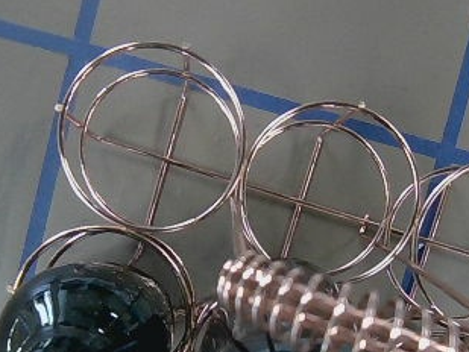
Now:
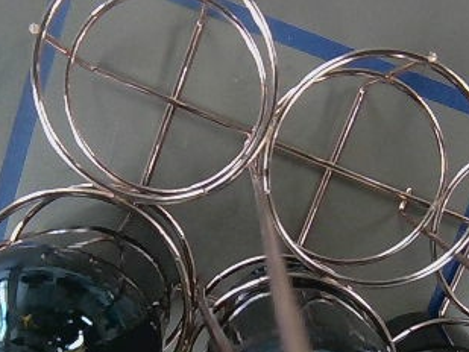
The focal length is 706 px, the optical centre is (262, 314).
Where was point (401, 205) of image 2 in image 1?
[361, 229]
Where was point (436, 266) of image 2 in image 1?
[382, 264]
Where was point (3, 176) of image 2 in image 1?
[30, 231]
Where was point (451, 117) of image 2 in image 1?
[391, 153]
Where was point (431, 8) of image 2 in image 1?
[369, 70]
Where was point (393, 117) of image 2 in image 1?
[347, 158]
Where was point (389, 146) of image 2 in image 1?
[346, 182]
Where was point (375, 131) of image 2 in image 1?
[333, 171]
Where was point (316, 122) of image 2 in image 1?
[284, 167]
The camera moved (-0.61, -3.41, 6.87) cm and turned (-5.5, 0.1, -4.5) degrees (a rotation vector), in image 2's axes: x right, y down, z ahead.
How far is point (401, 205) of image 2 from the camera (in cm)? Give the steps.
Same point in image 1: (361, 229)
Lens distortion: small
With the camera's turn undone = (361, 229) rotated by (5.5, -0.1, 4.5) degrees = (370, 168)
Shift in y = 168 - 205 = -37 px
Pixels from centre = 168 - 314 = -146 px
Depth = (focal length · move down - pixels from centre · move ahead) / shift = (706 · (-3.41) - (-146) · 6.87) / (-37) = (-2407.46 - (-1003.02)) / (-37) = -1404.44 / (-37) = 38.0 cm
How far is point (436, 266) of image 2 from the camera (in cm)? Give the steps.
Same point in image 1: (382, 264)
Lens distortion: small
With the camera's turn undone = (382, 264) rotated by (5.5, -0.1, 4.5) degrees = (388, 205)
Shift in y = 205 - 266 = -61 px
Pixels from centre = 205 - 314 = -109 px
Depth = (focal length · move down - pixels from centre · move ahead) / shift = (706 · (-3.41) - (-109) · 6.87) / (-61) = (-2407.46 - (-748.83)) / (-61) = -1658.63 / (-61) = 27.2 cm
